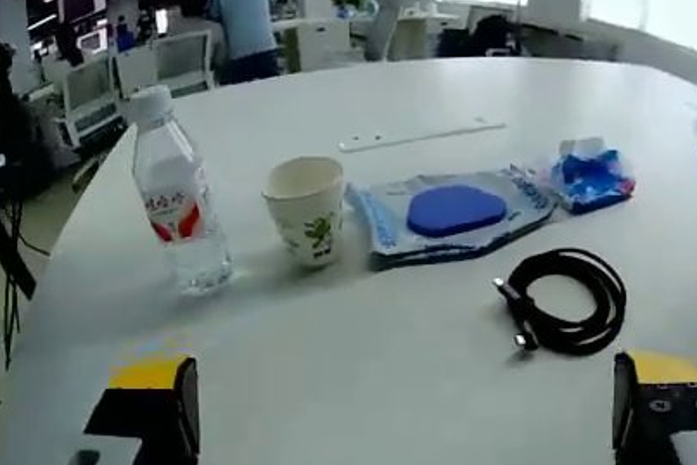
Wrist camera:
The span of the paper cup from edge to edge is 2.3 in.
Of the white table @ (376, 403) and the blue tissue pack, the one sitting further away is the blue tissue pack.
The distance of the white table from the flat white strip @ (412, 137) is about 16.8 in.
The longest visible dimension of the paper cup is 3.9 in.
